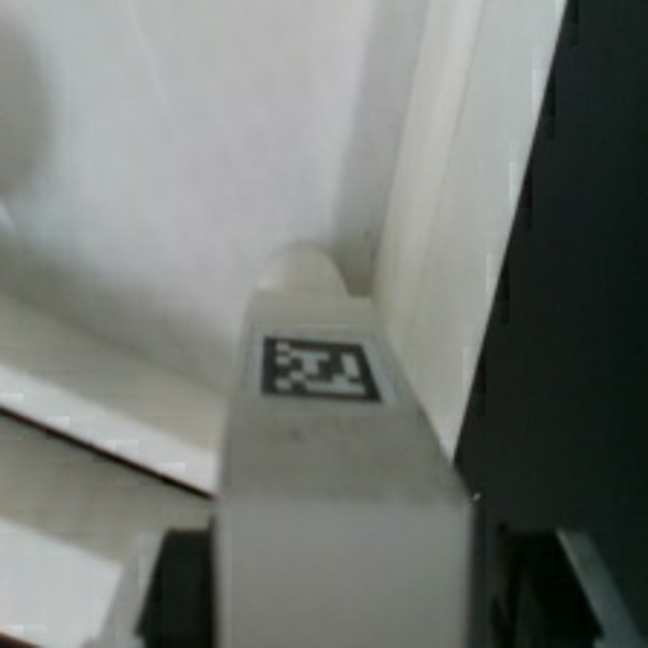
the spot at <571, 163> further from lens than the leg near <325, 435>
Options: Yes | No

Yes

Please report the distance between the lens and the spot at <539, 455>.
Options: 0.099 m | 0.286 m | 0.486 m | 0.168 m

0.168 m

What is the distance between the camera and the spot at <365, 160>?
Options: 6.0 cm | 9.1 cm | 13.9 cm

13.9 cm

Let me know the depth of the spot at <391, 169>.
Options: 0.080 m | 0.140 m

0.140 m

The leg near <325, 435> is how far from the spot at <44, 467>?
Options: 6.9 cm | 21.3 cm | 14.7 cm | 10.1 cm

10.1 cm

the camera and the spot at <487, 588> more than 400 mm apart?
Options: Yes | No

No

